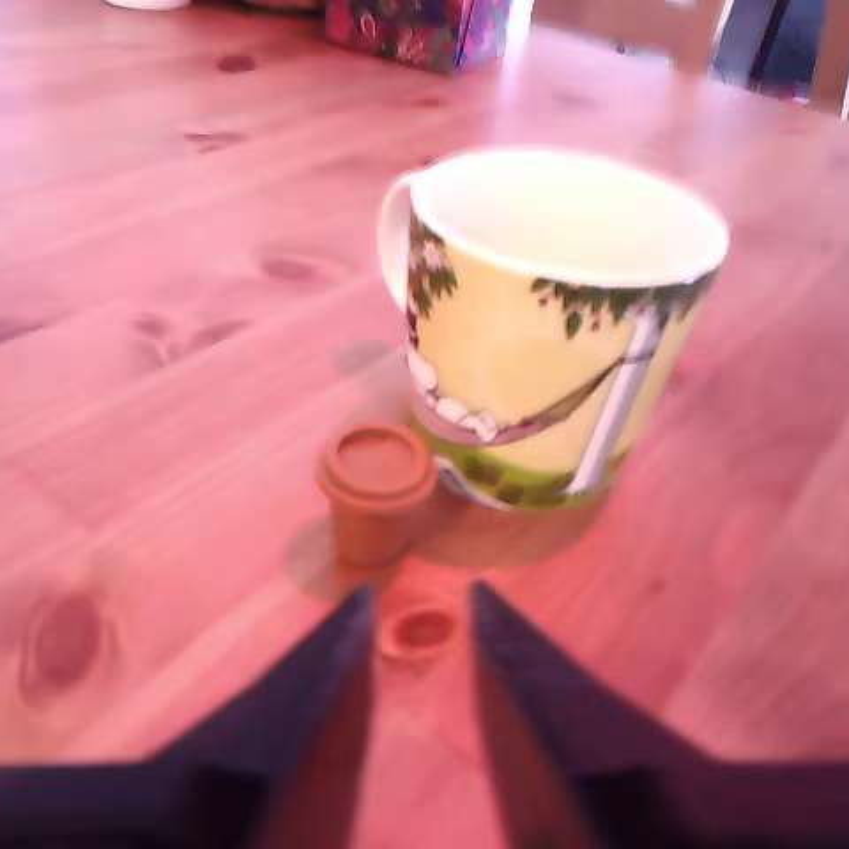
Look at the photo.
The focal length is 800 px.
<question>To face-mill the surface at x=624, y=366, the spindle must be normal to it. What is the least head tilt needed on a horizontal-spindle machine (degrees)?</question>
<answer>4</answer>
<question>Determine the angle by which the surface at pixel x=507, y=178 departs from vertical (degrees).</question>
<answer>20</answer>
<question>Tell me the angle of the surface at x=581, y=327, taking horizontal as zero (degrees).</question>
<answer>89</answer>
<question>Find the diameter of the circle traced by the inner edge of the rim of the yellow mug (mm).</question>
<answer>78</answer>
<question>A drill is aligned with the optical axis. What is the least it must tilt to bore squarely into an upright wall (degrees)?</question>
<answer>39</answer>
